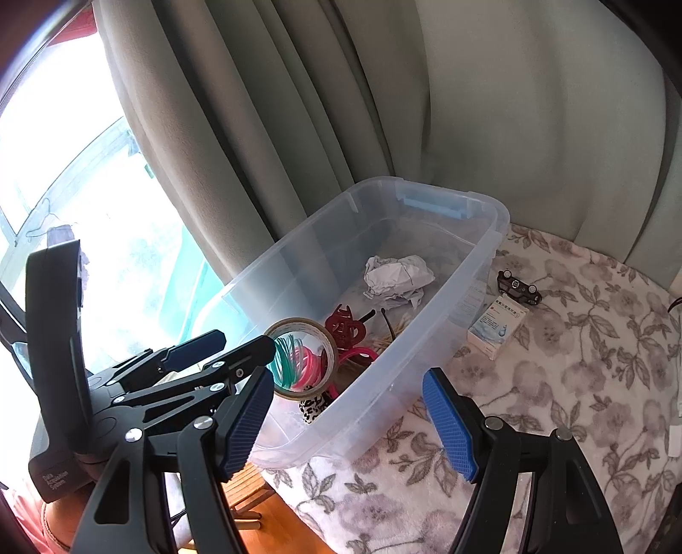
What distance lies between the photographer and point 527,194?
320 millimetres

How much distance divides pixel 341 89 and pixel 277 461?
18.99 inches

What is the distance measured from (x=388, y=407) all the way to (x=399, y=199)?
244 millimetres

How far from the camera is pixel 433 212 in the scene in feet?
0.93

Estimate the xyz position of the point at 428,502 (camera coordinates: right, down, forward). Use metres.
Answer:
(0.085, 0.208, 0.200)

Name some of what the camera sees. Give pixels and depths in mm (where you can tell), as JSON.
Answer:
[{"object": "flowered blanket", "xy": [575, 375]}, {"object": "dark red hair clip", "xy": [345, 330], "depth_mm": 299}, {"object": "small white box", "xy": [496, 326], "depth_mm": 276}]

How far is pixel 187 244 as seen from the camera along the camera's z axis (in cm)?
109.8

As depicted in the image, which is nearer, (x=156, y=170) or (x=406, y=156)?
(x=156, y=170)

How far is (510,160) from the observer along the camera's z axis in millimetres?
292

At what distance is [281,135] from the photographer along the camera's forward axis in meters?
0.31

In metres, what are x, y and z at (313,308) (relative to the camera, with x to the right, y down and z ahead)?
(-0.044, 0.012, 0.353)

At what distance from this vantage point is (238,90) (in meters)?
0.20

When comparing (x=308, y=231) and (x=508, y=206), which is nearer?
(x=308, y=231)

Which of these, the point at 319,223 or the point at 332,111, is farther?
the point at 332,111

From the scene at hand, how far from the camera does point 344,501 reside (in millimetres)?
228

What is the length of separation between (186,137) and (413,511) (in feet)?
1.46

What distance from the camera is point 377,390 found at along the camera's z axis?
145 millimetres

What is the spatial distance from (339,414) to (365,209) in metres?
0.27
